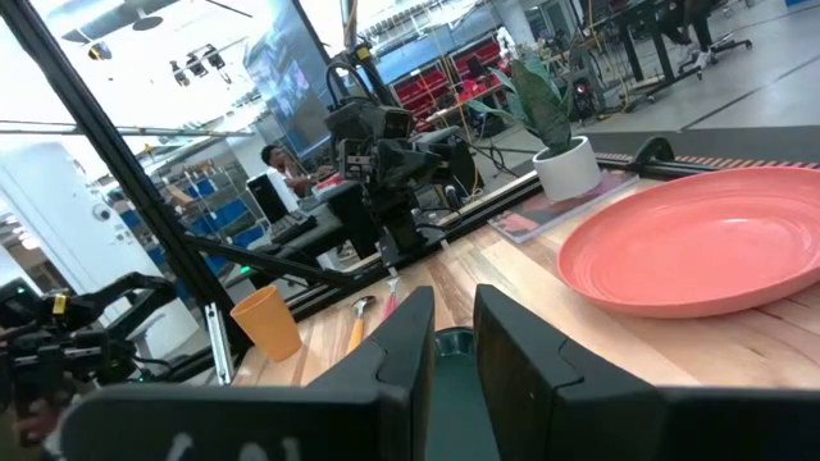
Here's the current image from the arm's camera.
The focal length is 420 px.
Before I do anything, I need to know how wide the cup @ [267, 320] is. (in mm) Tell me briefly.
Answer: The real-world width of the cup @ [267, 320] is close to 65 mm.
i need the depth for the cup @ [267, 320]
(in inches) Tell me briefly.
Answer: Looking through the camera, the cup @ [267, 320] is about 23.8 in away.
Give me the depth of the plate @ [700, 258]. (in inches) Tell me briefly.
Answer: The z-distance from the camera to the plate @ [700, 258] is 15.9 in.
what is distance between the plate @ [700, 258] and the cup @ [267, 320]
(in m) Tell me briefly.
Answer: The estimated distance from the cup @ [267, 320] to the plate @ [700, 258] is 0.544 m.
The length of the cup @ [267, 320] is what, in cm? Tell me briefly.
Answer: The estimate for the length of the cup @ [267, 320] is 11.2 cm.
